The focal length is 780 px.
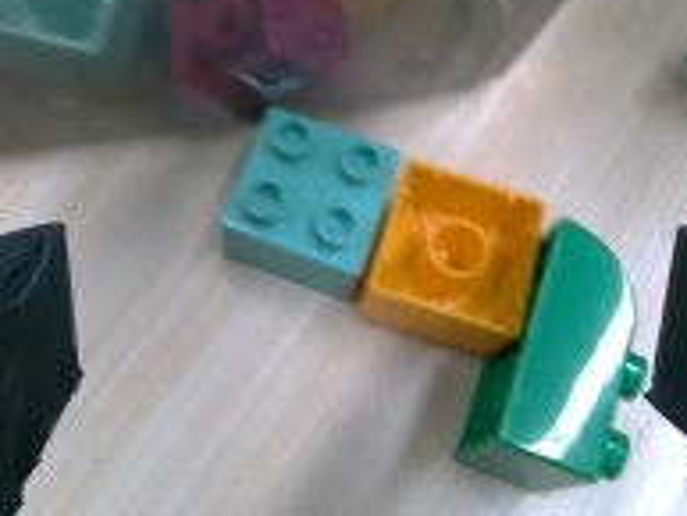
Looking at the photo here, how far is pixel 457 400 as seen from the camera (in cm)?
17.6

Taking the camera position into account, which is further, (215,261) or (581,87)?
(581,87)

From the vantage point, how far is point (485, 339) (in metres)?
0.164

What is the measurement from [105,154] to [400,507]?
0.353ft

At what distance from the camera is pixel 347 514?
164 millimetres

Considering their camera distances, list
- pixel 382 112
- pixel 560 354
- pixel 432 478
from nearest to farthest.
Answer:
1. pixel 560 354
2. pixel 432 478
3. pixel 382 112

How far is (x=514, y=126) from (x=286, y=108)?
0.060m

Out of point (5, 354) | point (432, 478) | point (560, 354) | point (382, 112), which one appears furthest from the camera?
point (382, 112)

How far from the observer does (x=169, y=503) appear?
0.161m

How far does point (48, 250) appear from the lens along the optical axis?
8.9 centimetres

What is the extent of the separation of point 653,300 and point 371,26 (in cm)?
9.5

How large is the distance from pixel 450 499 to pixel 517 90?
10.6cm

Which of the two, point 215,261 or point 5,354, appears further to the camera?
point 215,261

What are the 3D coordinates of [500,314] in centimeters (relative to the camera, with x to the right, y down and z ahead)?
(3.2, 1.2, 16.1)

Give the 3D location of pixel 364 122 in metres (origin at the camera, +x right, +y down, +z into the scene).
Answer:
(0.005, -0.035, 0.198)

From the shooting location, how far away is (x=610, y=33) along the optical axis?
0.713ft

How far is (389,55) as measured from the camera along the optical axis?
171 millimetres

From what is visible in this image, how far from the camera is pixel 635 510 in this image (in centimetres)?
17.2

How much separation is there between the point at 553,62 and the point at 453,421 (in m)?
0.102

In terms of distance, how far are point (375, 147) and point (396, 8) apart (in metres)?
0.031

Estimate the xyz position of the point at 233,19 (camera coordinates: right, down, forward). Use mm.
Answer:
(-21, -46, 145)

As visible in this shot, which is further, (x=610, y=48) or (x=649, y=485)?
(x=610, y=48)

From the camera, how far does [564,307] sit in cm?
15.2
